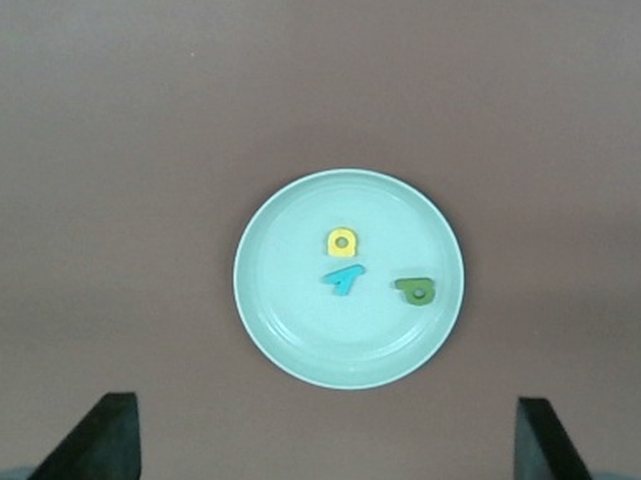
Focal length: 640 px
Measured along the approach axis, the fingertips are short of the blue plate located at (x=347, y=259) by 40.2 cm.
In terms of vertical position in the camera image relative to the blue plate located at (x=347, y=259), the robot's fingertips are further down.
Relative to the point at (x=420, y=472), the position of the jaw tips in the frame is higher.
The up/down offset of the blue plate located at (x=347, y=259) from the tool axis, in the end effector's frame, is 5.9 cm down.
